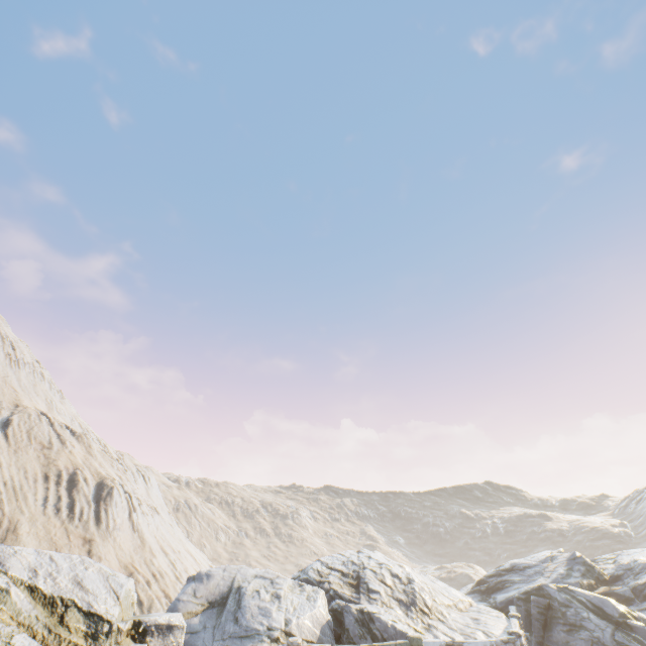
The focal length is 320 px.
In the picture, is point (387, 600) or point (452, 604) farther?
point (452, 604)

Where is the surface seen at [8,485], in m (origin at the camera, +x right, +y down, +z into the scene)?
(-31.42, 16.19, 32.28)

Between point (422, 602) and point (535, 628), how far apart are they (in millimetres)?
8700

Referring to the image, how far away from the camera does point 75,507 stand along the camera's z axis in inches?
1355

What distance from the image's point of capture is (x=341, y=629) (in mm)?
19266

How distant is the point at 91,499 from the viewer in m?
36.4

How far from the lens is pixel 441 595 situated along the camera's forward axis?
28844mm

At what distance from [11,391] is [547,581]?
7069 centimetres

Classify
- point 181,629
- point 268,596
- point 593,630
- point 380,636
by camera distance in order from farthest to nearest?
1. point 593,630
2. point 268,596
3. point 380,636
4. point 181,629

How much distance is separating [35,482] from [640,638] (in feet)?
177

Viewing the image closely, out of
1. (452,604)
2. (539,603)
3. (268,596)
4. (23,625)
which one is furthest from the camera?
(452,604)

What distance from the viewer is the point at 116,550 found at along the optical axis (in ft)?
108

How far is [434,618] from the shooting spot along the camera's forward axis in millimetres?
23031

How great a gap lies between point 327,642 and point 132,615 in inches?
428

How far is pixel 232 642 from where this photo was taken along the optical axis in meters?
16.4

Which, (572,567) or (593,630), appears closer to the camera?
(593,630)

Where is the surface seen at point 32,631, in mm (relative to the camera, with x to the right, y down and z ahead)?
(-11132, 11829, 12391)

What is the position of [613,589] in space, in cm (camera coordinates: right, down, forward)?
(2483, 2285, 2764)

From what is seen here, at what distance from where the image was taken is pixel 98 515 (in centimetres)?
3550

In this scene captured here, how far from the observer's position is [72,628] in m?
13.3

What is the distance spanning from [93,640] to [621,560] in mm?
45165

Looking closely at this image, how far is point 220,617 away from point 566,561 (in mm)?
31481

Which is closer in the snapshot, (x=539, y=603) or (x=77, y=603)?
(x=77, y=603)
